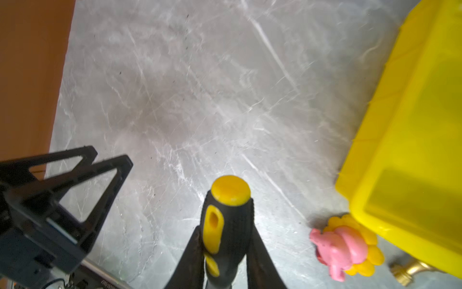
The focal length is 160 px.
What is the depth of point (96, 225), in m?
0.138
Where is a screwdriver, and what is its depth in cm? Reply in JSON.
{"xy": [227, 216], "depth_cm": 6.6}
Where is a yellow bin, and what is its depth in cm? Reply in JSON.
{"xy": [400, 180], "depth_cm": 19.3}
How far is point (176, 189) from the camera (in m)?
0.279
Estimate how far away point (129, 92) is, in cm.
31.1
